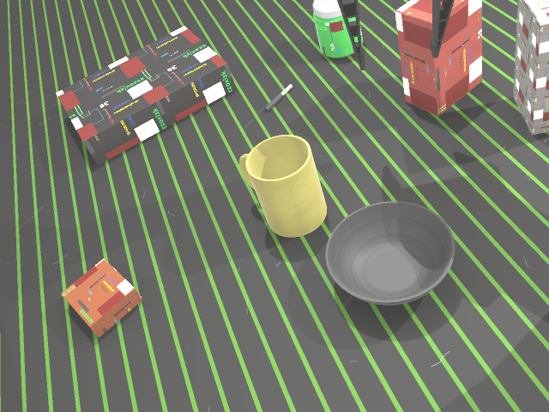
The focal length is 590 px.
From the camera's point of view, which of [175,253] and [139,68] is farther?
[139,68]

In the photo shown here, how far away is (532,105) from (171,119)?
0.585m

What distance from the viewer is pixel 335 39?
1018mm

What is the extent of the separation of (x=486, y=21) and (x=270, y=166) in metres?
0.507

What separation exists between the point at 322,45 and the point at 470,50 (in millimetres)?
285

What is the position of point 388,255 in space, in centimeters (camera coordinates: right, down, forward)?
(14.1, 6.1, 72.6)

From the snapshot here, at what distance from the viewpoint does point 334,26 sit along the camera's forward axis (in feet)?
3.277

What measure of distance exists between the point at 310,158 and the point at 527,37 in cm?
31.8

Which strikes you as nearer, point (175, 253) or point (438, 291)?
point (438, 291)

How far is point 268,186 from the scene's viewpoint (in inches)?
28.50

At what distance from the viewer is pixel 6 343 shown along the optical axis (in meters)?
0.791

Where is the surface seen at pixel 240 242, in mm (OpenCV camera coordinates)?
(-47, 50, 809)

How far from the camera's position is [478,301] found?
65.7cm

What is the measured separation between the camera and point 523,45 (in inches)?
30.26

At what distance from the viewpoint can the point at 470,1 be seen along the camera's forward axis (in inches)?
31.41

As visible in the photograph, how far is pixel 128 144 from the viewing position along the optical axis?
102.0 cm

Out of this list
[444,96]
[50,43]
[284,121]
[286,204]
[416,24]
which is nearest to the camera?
[286,204]
